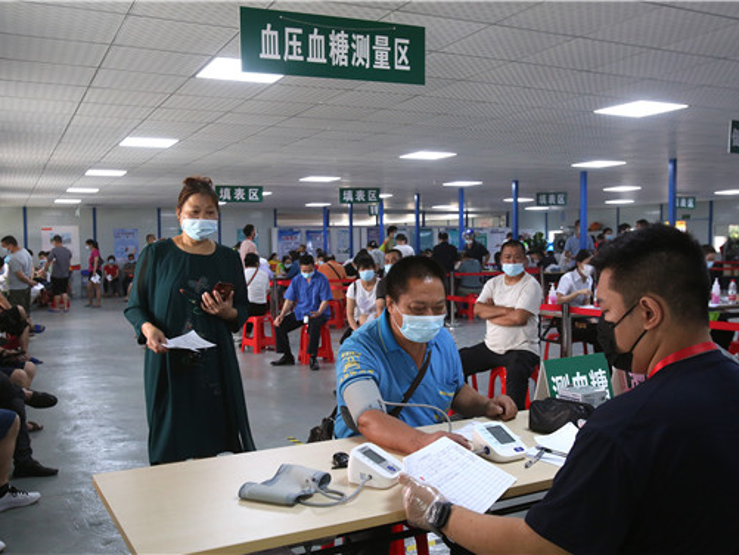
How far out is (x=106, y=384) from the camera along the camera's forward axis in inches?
262

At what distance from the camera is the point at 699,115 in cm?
774

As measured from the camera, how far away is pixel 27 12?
3.79 metres

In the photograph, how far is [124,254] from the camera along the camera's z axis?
2210cm

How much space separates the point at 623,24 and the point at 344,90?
2.56 meters

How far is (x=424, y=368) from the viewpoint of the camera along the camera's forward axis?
243 centimetres

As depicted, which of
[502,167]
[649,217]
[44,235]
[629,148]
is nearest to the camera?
[629,148]

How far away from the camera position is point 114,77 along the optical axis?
210 inches

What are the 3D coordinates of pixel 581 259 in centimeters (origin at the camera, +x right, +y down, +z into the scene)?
(243, -21, 766)

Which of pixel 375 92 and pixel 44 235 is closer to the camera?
pixel 375 92

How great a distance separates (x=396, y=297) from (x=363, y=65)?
5.80 feet

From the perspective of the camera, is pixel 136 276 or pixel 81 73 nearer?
pixel 136 276

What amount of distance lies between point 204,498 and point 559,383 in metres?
1.85

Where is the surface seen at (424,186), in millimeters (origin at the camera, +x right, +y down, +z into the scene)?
(1358, -2267, 16526)

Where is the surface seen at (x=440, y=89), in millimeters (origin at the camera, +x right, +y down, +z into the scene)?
(650, -1733, 6101)

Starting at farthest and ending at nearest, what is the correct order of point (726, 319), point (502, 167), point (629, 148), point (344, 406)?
1. point (502, 167)
2. point (629, 148)
3. point (726, 319)
4. point (344, 406)

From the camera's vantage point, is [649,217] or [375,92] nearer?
[375,92]

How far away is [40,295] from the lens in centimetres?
1454

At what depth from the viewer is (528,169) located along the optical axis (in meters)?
13.1

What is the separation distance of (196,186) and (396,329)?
1046mm

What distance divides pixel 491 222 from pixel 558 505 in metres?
31.4

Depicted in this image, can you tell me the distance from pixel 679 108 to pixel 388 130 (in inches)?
129

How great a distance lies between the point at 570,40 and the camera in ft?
15.5
